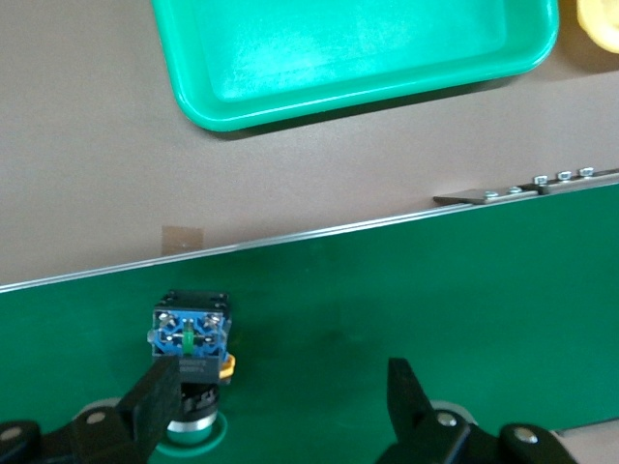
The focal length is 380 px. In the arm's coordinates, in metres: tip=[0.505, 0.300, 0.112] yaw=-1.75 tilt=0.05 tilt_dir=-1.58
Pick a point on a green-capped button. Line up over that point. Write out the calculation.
Green-capped button: at (189, 350)
Going straight down, the gripper lands at: (287, 330)
Offset right in the picture ~ -0.044 m
Offset up in the picture ~ 0.007 m, after correcting for the viewing angle (in raw pixels, the point is below the landing spot)
Picture right, in the arm's axes = (cos(yaw), sin(yaw)) = (cos(-1.75), sin(-1.75)) = (-0.178, -0.984)
Picture up, in the arm's axes = (-sin(yaw), cos(yaw)) = (0.984, -0.178)
Move = offset right * picture right + offset up * picture up = -0.044 * (-0.178, -0.984) + 0.007 * (0.984, -0.178) = (0.015, 0.042) m
Target = tip + move = (0.505, 0.300) + (0.015, 0.042) = (0.520, 0.342) m
Distance to move = sqrt(0.015**2 + 0.042**2) = 0.045 m
Already lined up (within 0.02 m)? 0.045 >= 0.02, so no
